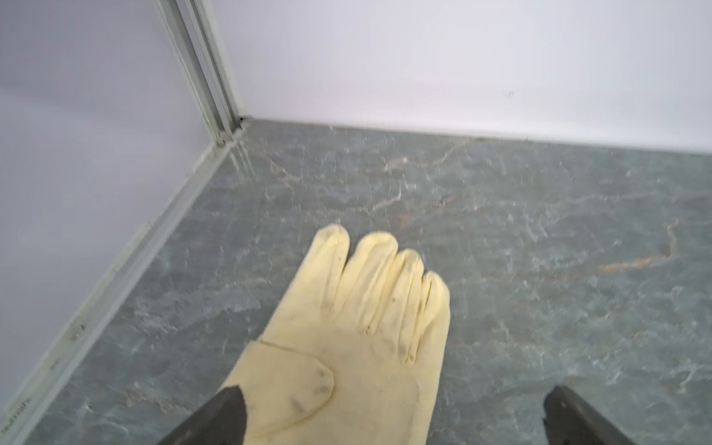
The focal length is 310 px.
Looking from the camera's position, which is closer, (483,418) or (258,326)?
(483,418)

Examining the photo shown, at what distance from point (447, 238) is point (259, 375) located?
7.56 inches

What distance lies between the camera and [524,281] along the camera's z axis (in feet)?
0.84

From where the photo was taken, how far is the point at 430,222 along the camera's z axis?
30.9cm

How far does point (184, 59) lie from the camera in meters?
0.42

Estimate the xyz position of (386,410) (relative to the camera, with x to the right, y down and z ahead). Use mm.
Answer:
(20, 114, 197)

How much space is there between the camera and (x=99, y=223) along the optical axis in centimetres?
32.3

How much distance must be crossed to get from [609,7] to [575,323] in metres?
0.33

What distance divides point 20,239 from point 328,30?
34.6 cm

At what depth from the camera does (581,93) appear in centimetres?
37.8

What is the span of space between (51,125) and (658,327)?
1.692 feet

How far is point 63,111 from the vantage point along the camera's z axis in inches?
11.58

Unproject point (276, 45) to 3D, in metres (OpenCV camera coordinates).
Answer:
(-0.099, -0.212, 0.415)

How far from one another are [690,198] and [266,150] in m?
0.50

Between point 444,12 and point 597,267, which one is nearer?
point 597,267

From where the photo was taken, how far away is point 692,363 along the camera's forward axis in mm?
200

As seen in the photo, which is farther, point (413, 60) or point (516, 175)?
point (413, 60)

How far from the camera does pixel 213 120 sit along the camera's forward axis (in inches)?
18.20

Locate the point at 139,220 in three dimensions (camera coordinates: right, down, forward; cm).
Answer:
(-23.2, -0.2, 36.3)

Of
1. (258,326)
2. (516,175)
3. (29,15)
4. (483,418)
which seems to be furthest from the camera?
(516,175)

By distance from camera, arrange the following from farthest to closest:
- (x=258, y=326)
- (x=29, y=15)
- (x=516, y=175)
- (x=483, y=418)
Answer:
(x=516, y=175) > (x=29, y=15) > (x=258, y=326) > (x=483, y=418)

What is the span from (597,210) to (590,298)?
0.11 m

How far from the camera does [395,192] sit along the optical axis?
0.34 meters
